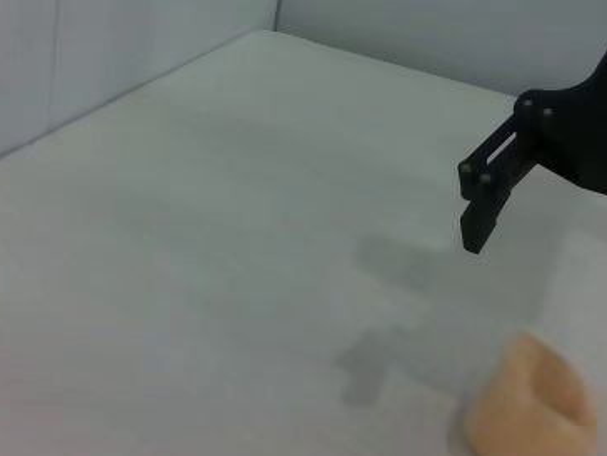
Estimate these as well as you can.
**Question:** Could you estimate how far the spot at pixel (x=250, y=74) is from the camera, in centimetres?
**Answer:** approximately 89.4 cm

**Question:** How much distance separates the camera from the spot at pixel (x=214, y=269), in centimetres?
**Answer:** approximately 58.9 cm

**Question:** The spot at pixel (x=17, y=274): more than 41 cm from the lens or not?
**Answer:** yes

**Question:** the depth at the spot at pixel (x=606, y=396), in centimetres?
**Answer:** approximately 55.9 cm

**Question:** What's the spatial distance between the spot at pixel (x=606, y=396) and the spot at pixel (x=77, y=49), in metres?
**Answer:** approximately 0.405 m

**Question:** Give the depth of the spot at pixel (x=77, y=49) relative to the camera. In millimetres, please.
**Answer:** approximately 692 mm

